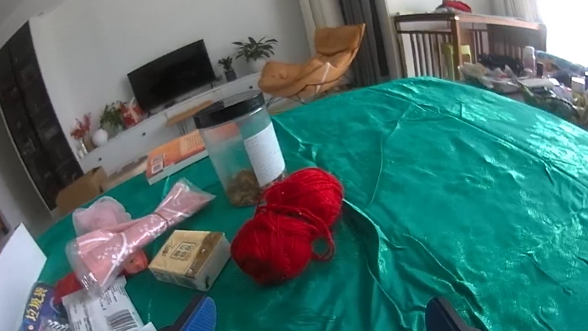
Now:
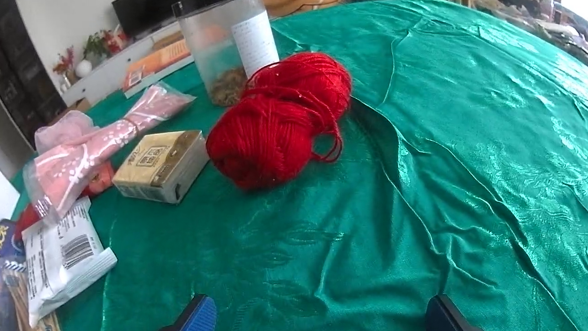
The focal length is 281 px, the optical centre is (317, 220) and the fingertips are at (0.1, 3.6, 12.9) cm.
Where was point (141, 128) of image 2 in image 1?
[170, 223]
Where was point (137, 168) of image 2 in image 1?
[172, 259]
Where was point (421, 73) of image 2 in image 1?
[405, 169]
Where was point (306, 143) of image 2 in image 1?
[307, 248]
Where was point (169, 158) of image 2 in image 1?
[199, 255]
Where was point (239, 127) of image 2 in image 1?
[256, 238]
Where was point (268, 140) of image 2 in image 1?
[278, 248]
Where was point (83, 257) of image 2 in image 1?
[128, 327]
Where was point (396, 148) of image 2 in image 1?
[377, 246]
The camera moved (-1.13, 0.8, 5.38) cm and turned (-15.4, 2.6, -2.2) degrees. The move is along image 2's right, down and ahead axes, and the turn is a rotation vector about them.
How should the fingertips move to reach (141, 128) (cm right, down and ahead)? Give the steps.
Match in image 1: (170, 223)
Lens distortion: too large to triangulate
Estimated depth ~ 21.9 cm
Right of the camera ~ -16.8 cm
Down from the camera ~ -8.7 cm
From the fingertips = (right, down, depth) - fingertips = (-16.8, -8.7, 21.9) - (0.1, 3.6, 12.9) = (-16.9, -12.3, 9.0) cm
Between the fingers? no
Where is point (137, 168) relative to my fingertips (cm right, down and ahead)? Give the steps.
Match in image 1: (172, 259)
Lens distortion: too large to triangulate
Estimated depth ~ 18.2 cm
Right of the camera ~ -13.9 cm
Down from the camera ~ -4.0 cm
From the fingertips = (right, down, depth) - fingertips = (-13.9, -4.0, 18.2) - (0.1, 3.6, 12.9) = (-14.0, -7.6, 5.3) cm
Between the fingers? no
